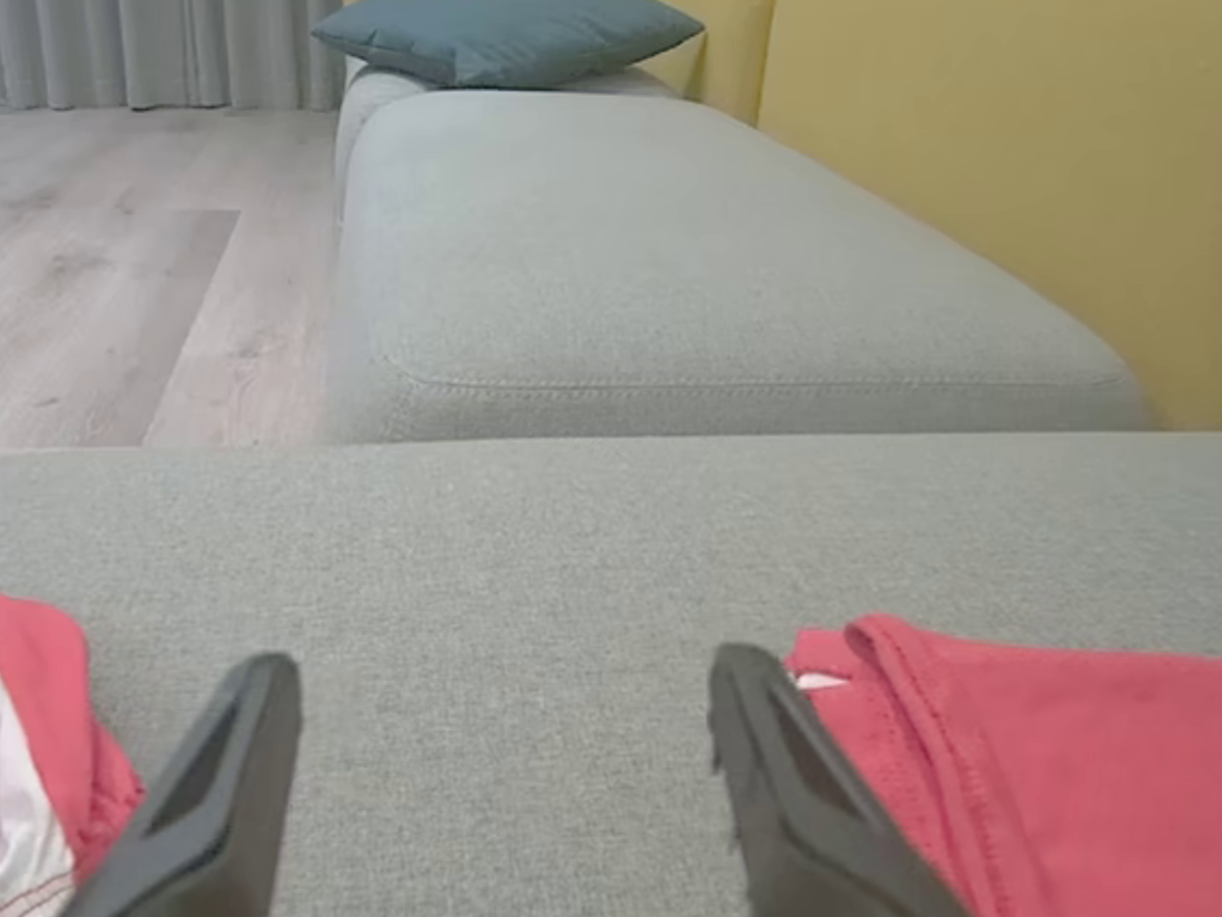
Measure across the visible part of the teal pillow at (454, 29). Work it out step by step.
Actual span ~ 64.7 cm
Edge pixels: (315, 29), (700, 29)
Span in pixels = 700 - 315 = 385 px
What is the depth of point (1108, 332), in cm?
81.7
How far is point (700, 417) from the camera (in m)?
0.674
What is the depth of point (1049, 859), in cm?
22.7
